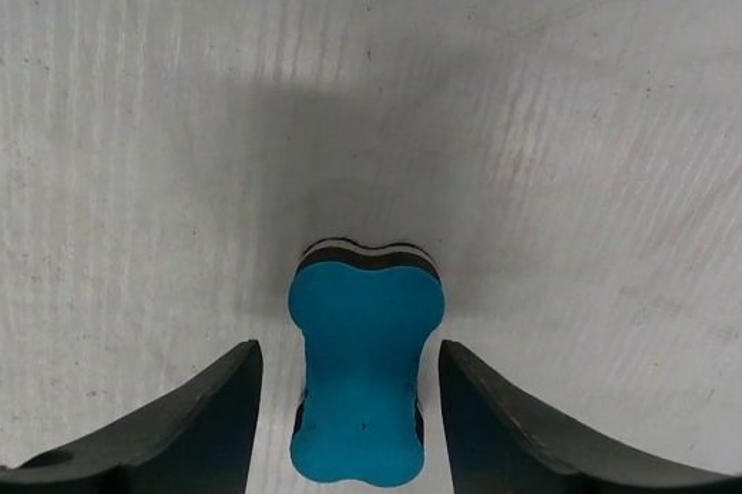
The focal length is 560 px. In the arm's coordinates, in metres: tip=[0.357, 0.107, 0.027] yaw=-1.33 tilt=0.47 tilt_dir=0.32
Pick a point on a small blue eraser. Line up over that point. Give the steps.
Small blue eraser: pixel (362, 370)
Going straight down, the gripper lands at: (346, 357)
Offset right in the image ≈ 0.004 m
Offset up in the image ≈ -0.003 m
Image right, in the arm's axes = (cos(yaw), sin(yaw)) = (cos(-1.33), sin(-1.33)) = (0.238, -0.971)
Image up, in the arm's axes = (-sin(yaw), cos(yaw)) = (0.971, 0.238)
Move = offset right × image right + offset up × image up = 0.004 × (0.238, -0.971) + (-0.003) × (0.971, 0.238) = (-0.002, -0.005) m
Target = tip + move = (0.357, 0.107) + (-0.002, -0.005) = (0.355, 0.102) m
Length of the move = √((-0.002)² + (-0.005)²) = 0.005 m
Already lined up (within 0.02 m)? 0.005 < 0.02, so yes
